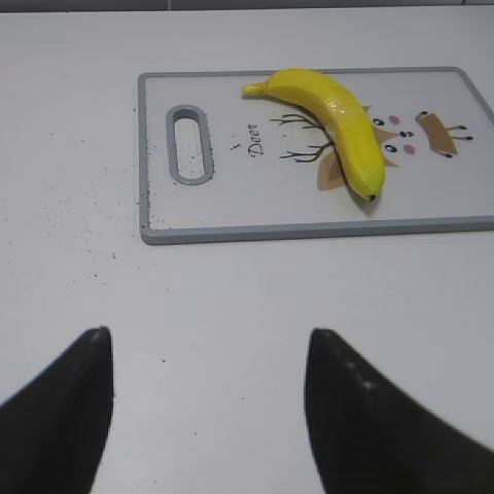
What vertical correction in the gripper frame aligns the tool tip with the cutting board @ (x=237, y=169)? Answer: down 3.5 cm
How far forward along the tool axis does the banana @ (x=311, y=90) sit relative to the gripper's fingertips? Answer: ~40.5 cm
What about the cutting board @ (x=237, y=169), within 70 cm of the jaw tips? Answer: yes
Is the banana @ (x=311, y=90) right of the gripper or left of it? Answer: right
